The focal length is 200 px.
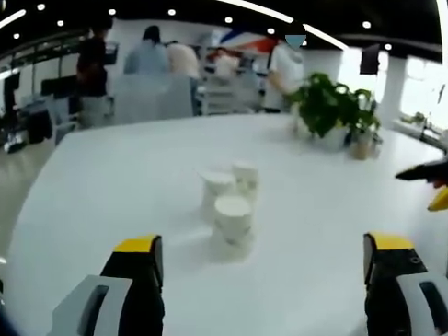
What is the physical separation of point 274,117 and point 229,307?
3.901 ft

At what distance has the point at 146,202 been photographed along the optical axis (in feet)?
1.268

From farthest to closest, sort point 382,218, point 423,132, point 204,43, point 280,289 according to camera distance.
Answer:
point 204,43
point 423,132
point 382,218
point 280,289

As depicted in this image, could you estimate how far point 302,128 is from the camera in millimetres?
822

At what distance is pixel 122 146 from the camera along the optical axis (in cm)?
64.5

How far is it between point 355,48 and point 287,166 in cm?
581.7

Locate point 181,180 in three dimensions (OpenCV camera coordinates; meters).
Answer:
(-0.104, 0.032, 0.473)

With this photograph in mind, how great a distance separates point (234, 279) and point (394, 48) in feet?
20.158

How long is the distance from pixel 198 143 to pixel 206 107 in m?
1.876

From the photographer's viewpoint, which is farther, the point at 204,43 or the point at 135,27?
the point at 204,43

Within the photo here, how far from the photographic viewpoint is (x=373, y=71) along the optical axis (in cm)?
146.1

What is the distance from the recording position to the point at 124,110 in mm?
912

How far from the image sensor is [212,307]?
0.658 feet

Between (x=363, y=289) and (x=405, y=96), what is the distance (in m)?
5.547

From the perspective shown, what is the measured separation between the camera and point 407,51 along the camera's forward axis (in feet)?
8.697

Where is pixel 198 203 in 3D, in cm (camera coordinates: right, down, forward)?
(-5.4, 7.3, 39.6)

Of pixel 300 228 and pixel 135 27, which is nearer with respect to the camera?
pixel 300 228

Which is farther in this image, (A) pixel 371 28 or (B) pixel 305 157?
(A) pixel 371 28

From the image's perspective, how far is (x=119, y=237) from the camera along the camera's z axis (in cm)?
29.1

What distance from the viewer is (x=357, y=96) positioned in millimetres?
579

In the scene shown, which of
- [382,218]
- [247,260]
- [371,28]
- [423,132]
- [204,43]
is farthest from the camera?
[204,43]

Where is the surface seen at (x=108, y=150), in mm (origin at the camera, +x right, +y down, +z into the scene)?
(-419, -53, 610)

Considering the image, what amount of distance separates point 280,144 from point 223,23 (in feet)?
17.270
